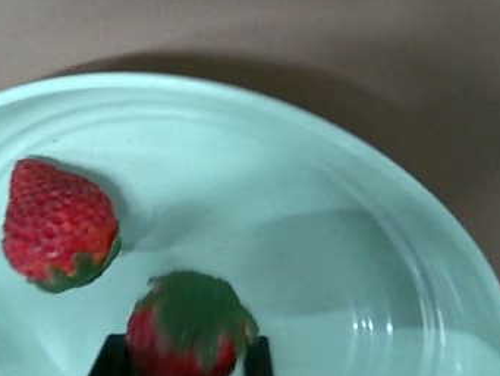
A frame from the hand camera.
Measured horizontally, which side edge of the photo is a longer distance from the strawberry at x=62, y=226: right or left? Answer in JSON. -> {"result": "right"}
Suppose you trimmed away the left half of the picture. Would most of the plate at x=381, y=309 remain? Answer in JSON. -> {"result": "yes"}
